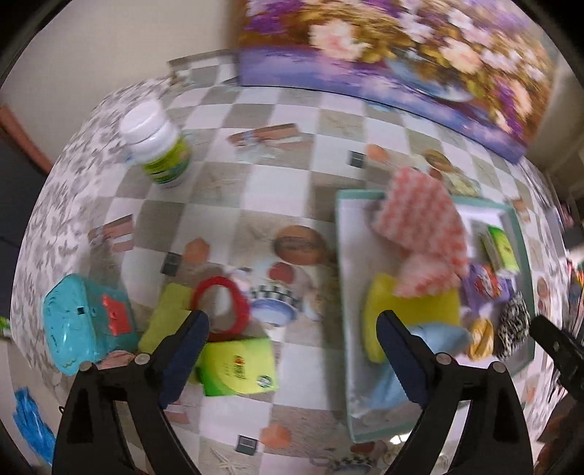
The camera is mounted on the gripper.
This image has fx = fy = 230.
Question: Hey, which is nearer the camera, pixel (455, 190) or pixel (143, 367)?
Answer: pixel (143, 367)

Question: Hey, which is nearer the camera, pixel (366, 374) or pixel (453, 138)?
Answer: pixel (366, 374)

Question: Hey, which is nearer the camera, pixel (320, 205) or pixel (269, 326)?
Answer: pixel (269, 326)

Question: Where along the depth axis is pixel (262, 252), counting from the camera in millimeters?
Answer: 216 mm

